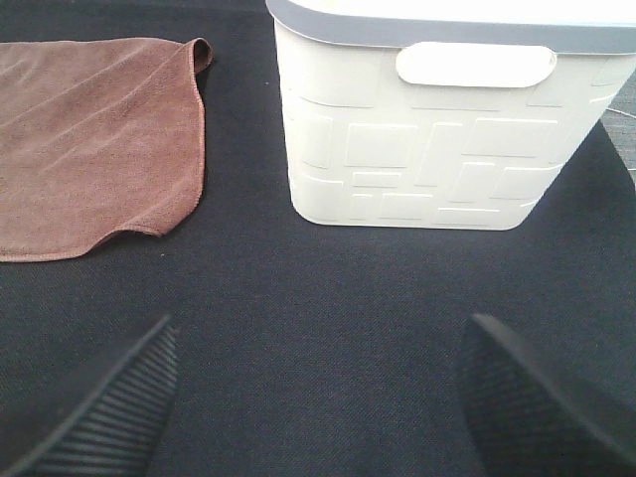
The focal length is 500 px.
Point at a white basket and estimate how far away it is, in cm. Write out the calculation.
Location: (437, 130)
Edges: (282, 115), (601, 115)
Size in the image = 601 - 282 = 319 px
True size ≈ 21.3 cm
Distance from the camera = focal length · true size / size in the image = 500 · 21.3 / 319 = 33.4 cm
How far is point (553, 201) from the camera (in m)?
0.48
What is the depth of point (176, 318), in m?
0.38
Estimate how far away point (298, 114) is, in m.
0.34
